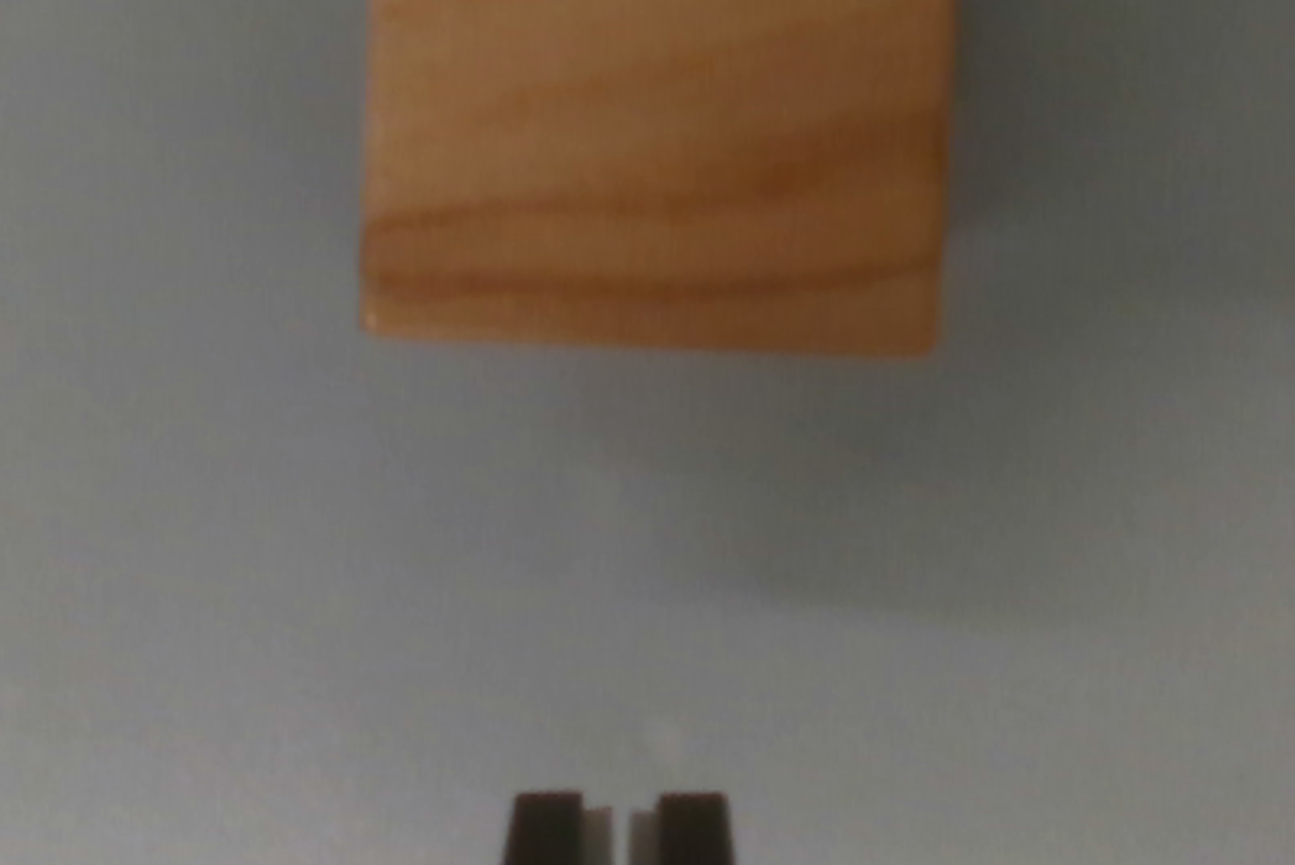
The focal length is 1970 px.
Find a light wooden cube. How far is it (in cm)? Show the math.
Pixel: (658, 63)
Edge pixels: (370, 51), (952, 70)
Apparent size = √((952 − 370)² + (70 − 51)²) = 582 px
Actual size ≈ 4.3 cm
Depth = focal length × actual size ÷ apparent size = 1970 × 4.3 ÷ 582 = 14.6 cm
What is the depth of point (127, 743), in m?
0.196
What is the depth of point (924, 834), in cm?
19.5
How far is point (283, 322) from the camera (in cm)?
19.3
